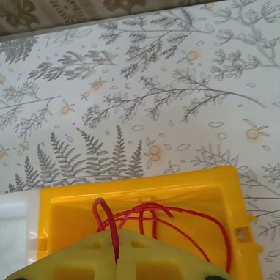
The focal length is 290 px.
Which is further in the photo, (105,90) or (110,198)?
(105,90)

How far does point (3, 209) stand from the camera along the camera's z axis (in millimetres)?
190

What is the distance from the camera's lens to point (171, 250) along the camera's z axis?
7.6 cm

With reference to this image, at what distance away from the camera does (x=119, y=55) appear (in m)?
0.29

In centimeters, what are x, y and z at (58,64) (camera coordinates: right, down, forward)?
(-9.2, -8.5, 31.3)

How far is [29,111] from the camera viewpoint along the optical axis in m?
0.31

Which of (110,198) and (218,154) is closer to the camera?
(110,198)

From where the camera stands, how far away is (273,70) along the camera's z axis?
24.1cm

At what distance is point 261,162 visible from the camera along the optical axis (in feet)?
0.73

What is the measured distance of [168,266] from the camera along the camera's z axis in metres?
0.07

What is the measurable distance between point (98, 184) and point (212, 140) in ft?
0.36

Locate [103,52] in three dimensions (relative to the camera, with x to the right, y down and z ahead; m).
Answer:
(-0.039, -0.092, 0.298)

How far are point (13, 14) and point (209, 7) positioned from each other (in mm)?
239

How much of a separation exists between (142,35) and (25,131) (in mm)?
159

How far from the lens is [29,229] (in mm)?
176

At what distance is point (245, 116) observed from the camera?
0.778ft

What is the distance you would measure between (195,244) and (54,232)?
0.340 feet

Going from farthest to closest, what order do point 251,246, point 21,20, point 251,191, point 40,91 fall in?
point 21,20, point 40,91, point 251,191, point 251,246

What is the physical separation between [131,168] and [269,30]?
0.17m

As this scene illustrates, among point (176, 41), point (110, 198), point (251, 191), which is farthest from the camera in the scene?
point (176, 41)

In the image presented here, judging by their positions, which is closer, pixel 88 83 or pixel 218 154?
pixel 218 154

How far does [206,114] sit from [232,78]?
3.8 cm

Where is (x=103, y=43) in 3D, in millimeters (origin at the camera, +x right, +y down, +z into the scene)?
(-40, -103, 302)
